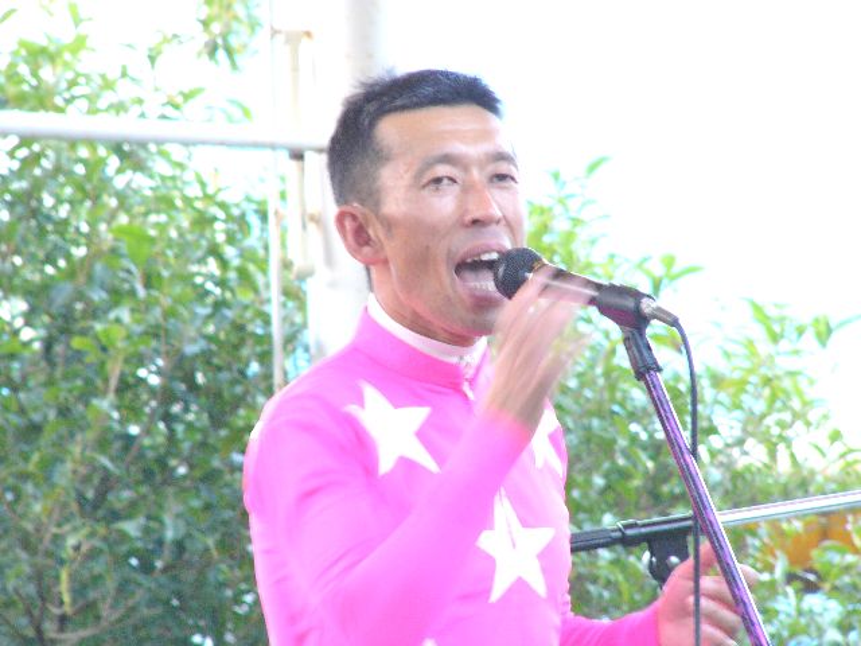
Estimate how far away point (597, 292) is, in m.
8.674
